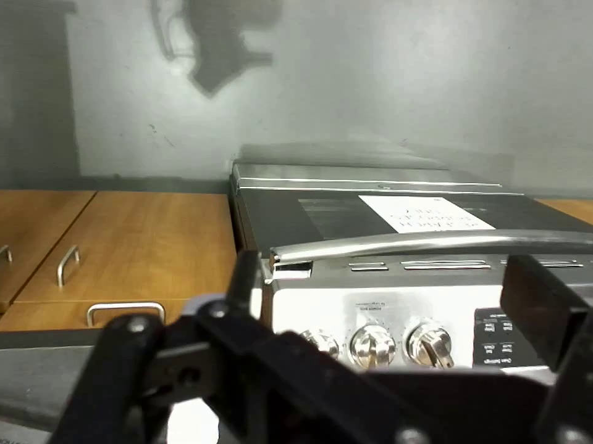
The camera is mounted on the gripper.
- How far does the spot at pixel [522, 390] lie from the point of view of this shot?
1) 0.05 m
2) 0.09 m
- 2
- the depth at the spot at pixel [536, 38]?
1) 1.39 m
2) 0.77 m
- 1
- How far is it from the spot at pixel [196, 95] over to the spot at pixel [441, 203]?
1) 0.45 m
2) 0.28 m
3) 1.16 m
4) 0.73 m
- 4
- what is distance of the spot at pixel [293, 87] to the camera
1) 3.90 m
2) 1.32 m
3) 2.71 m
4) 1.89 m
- 2
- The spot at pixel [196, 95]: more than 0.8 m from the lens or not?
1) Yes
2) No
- 1
